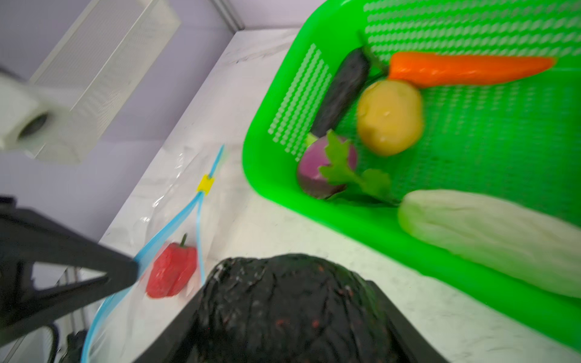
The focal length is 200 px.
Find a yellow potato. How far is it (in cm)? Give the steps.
Location: (390, 117)
Opposite edges: (389, 79), (391, 155)
Size in pixels = sqrt((391 - 389)**2 + (155 - 79)**2) = 76 px
True size ~ 7.9 cm
Depth = focal length * true size / size in pixels = 200 * 7.9 / 76 = 20.8 cm
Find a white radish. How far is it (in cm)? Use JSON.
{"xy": [490, 238], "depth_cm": 14.9}
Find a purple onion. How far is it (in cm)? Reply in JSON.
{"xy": [314, 172], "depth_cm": 21.4}
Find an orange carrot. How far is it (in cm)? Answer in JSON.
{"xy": [465, 69], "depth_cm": 21.9}
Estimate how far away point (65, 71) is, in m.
0.382
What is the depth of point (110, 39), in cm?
41.0
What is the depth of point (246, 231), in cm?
30.9
